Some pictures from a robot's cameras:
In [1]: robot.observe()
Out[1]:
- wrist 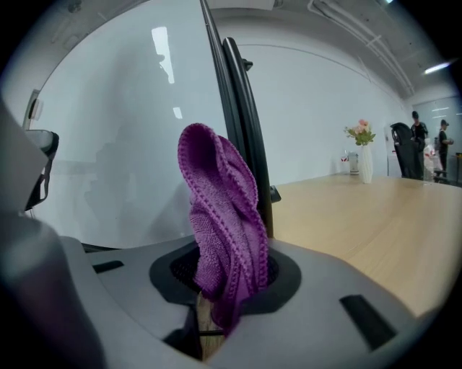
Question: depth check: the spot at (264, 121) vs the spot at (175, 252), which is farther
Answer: spot at (264, 121)

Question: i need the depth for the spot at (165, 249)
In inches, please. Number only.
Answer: 2.5

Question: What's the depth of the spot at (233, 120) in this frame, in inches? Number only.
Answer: 4.8

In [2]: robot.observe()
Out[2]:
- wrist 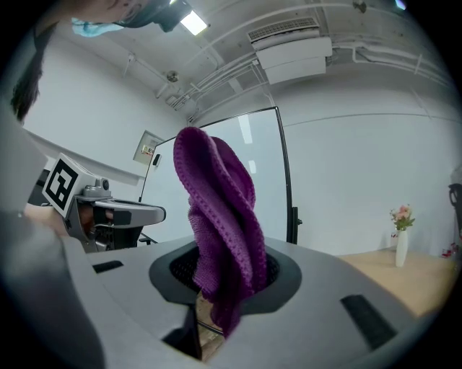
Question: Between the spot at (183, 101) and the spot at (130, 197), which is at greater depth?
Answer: spot at (183, 101)

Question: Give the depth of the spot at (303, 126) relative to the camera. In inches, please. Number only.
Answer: 40.6

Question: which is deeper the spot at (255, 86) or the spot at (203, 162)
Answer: spot at (255, 86)

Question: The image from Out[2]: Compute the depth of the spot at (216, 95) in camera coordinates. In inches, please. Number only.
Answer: 70.0

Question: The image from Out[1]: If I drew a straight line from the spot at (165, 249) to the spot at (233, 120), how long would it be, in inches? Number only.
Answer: 5.6

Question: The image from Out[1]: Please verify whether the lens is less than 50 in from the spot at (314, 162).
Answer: Yes

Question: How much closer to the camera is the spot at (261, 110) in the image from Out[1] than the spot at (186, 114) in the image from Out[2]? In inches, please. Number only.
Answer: 53.7

